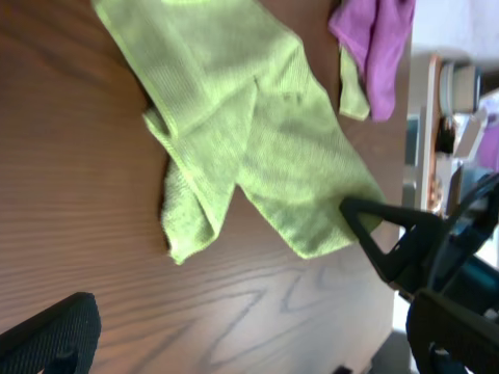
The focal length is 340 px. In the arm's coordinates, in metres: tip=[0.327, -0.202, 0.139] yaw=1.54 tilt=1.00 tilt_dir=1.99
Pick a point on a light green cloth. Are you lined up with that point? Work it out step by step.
Light green cloth: pixel (242, 124)
Where the gripper would land if lowered straight down: (23, 234)
Gap right in the image ≈ 0.151 m
Gap up in the image ≈ 0.070 m
Image right, in the arm's axes = (cos(yaw), sin(yaw)) = (cos(1.54), sin(1.54)) = (0.031, 1.000)
Image up, in the arm's axes = (-sin(yaw), cos(yaw)) = (-1.000, 0.031)
Move = gap right * image right + gap up * image up = 0.151 * (0.031, 1.000) + 0.070 * (-1.000, 0.031) = (-0.065, 0.153) m
New position = tip + move = (0.327, -0.202) + (-0.065, 0.153) = (0.262, -0.049) m
Distance to move = sqrt((-0.065)^2 + 0.153^2) = 0.166 m
Lined up (within 0.02 m)? 0.166 >= 0.02, so no
